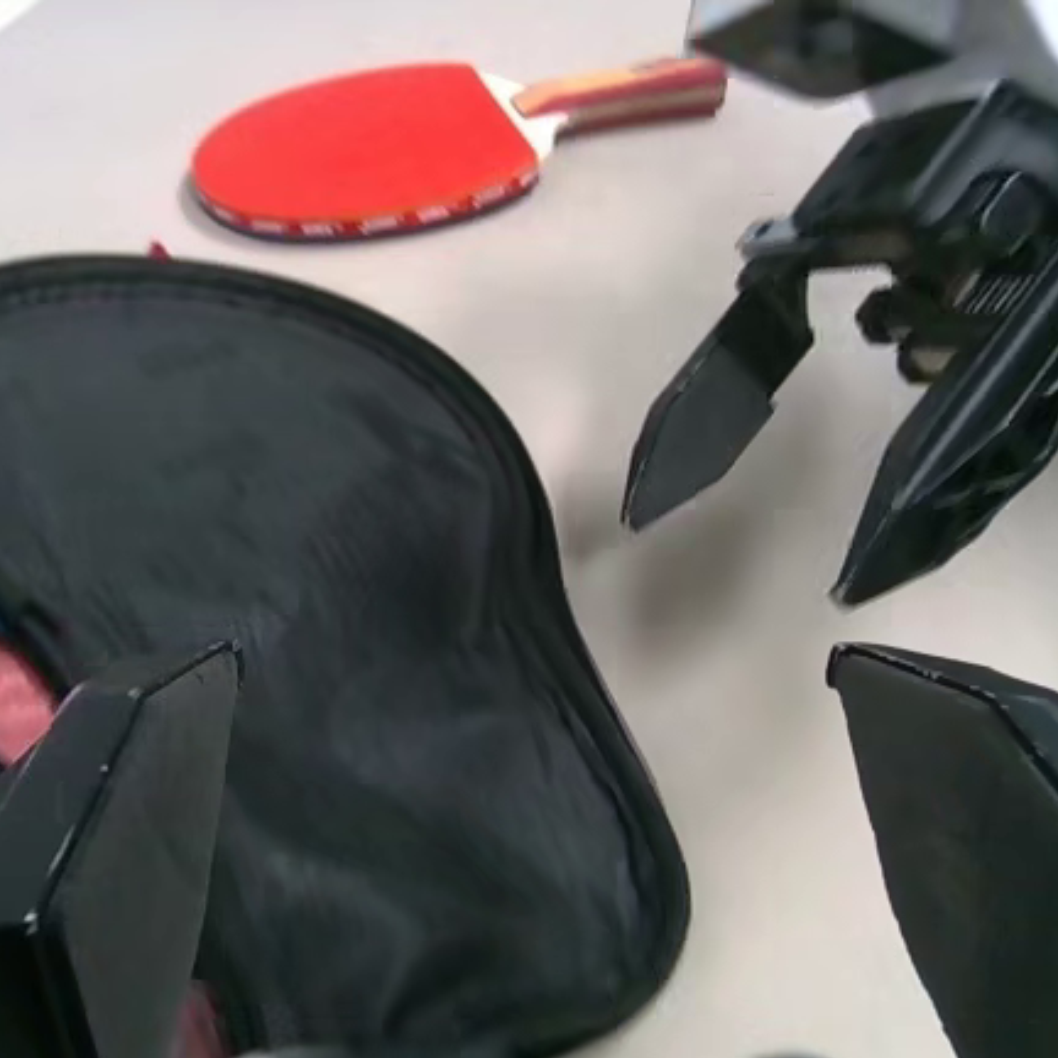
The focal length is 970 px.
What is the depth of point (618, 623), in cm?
27.7
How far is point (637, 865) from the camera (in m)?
0.220
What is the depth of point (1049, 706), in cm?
7.7
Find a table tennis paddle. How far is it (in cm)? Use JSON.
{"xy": [397, 148], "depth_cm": 44.8}
